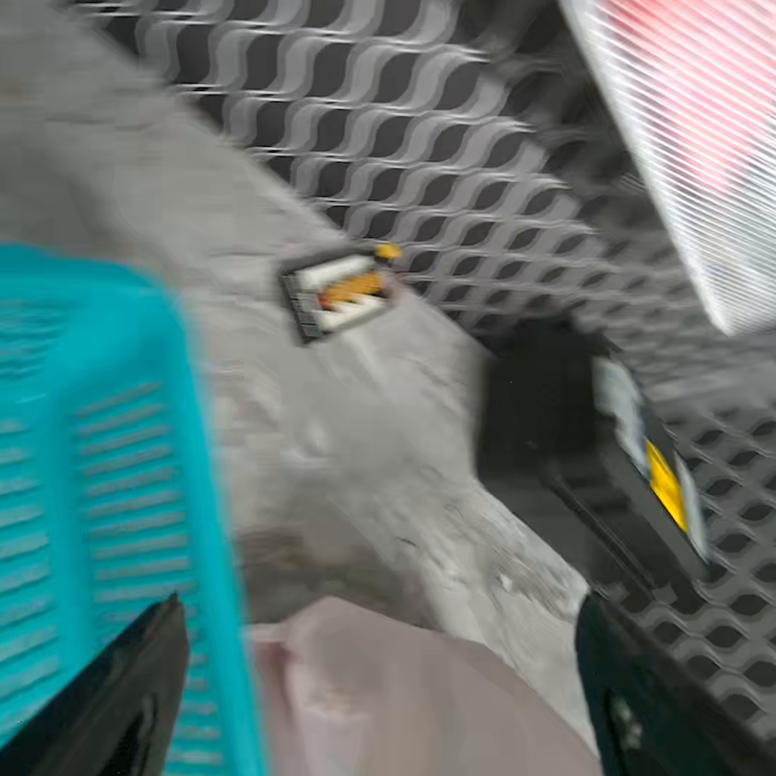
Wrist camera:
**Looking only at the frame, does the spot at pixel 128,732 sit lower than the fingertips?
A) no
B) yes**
B

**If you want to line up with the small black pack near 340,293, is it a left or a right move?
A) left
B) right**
A

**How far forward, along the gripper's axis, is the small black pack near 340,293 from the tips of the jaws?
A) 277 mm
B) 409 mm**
B

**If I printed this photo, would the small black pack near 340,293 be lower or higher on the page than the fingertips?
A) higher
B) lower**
A

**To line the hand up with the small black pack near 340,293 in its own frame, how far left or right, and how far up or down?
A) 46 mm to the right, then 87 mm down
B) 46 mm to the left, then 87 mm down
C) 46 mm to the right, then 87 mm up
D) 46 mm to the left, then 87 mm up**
B

